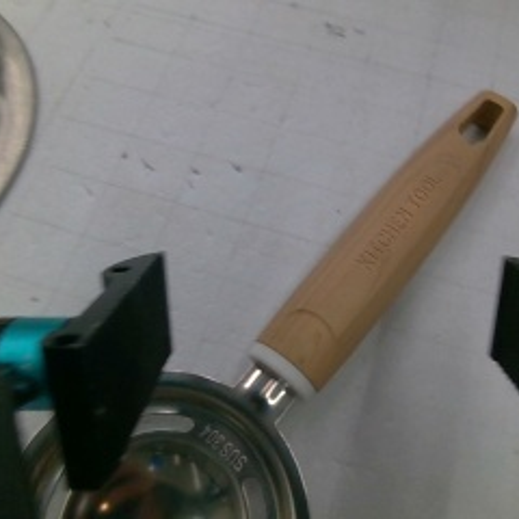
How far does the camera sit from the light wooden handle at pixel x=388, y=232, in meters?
0.131

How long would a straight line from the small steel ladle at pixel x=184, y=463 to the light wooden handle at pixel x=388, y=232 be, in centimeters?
8.1

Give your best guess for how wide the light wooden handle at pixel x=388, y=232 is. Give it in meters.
0.022

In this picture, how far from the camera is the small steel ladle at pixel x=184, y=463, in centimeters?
11.7

